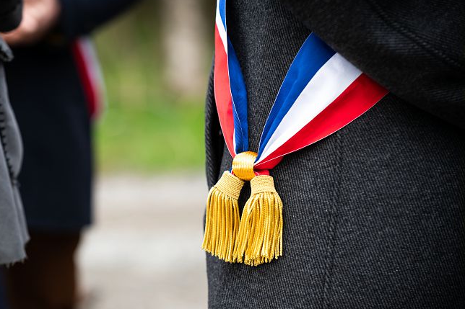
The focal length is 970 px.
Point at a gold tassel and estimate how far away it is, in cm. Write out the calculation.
Location: (260, 225)
Edges: (254, 265), (267, 175)
Size in pixels = √((267 - 254)² + (265 - 175)²) = 91 px
True size ≈ 9.5 cm
Depth = focal length × true size / size in pixels = 970 × 9.5 / 91 = 101.3 cm
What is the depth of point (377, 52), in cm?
96.8
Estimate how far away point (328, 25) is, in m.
0.967
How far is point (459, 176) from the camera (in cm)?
100.5
